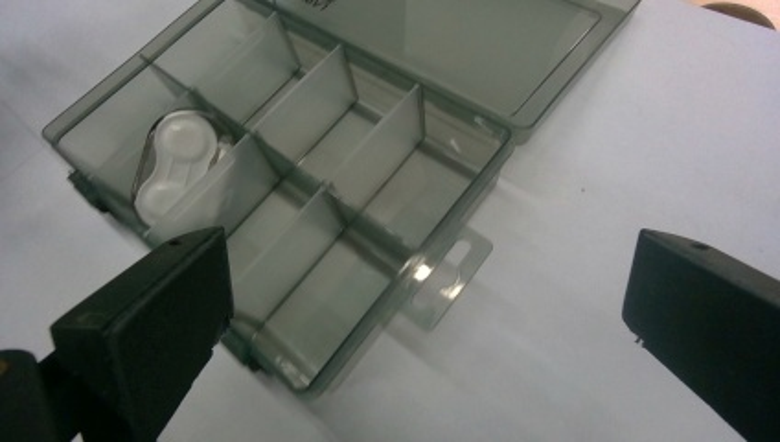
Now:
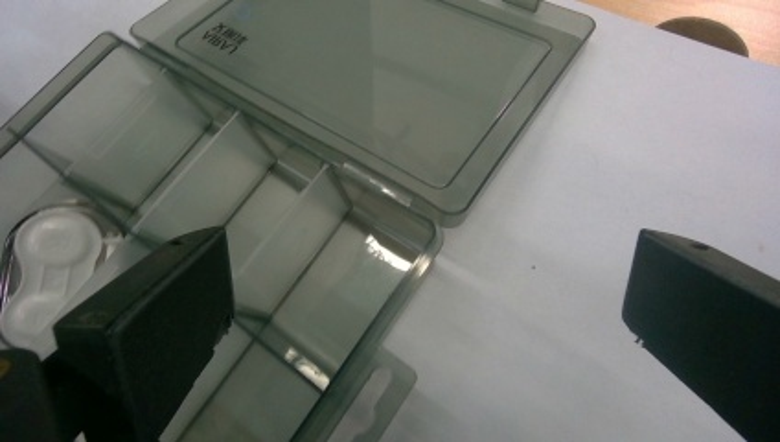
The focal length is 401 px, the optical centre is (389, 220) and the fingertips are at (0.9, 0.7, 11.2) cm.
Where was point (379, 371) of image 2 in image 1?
[461, 242]
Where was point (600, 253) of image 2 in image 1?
[639, 181]
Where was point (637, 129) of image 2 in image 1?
[674, 86]
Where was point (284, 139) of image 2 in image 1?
[376, 70]
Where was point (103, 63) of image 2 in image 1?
[216, 11]
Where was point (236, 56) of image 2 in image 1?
[326, 12]
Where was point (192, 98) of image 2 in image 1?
[289, 43]
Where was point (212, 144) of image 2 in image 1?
[306, 79]
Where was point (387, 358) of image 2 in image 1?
[468, 232]
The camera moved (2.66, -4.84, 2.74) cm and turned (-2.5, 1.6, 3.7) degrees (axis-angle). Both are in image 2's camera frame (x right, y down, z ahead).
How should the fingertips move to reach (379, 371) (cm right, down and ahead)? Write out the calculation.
Match in image 1: (461, 242)
Lens distortion: small
Corrected for the turn = (461, 242) rotated by (2.5, -1.6, -3.7) degrees = (450, 220)
Parallax in y = 220 - 371 = -151 px
Pixels from centre = 220 - 220 = 0 px
Depth = (focal length · move down - pixels from centre · move ahead) / parallax = (401 · (-4.84) - 0 · 2.74) / (-151) = (-1940.84 - 0) / (-151) = -1940.84 / (-151) = 12.9 cm
Right of the camera = (x - centre x) · depth / focal length = (379 - 389) · 12.9 / 401 = -0.3 cm
Down from the camera = (y - centre y) · depth / focal length = (371 - 220) · 12.9 / 401 = 4.9 cm
Offset = (right, down, depth) - fingertips = (-0.3, 4.9, 12.9) - (0.9, 0.7, 11.2) = (-1.2, 4.2, 1.7) cm
Would the fingertips close on that exact spot? no
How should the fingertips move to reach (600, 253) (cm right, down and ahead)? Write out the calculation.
Match in image 1: (639, 181)
Lens distortion: small
Corrected for the turn = (639, 181) rotated by (2.5, -1.6, -3.7) degrees = (622, 149)
Parallax in y = 149 - 253 = -104 px
Pixels from centre = 149 - 220 = -71 px
Depth = (focal length · move down - pixels from centre · move ahead) / parallax = (401 · (-4.84) - (-71) · 2.74) / (-104) = (-1940.84 - (-194.54)) / (-104) = -1746.3 / (-104) = 16.8 cm
Right of the camera = (x - centre x) · depth / focal length = (600 - 389) · 16.8 / 401 = 8.8 cm
Down from the camera = (y - centre y) · depth / focal length = (253 - 220) · 16.8 / 401 = 1.4 cm
Offset = (right, down, depth) - fingertips = (8.8, 1.4, 16.8) - (0.9, 0.7, 11.2) = (7.9, 0.7, 5.6) cm
Would the fingertips close on that exact spot? no
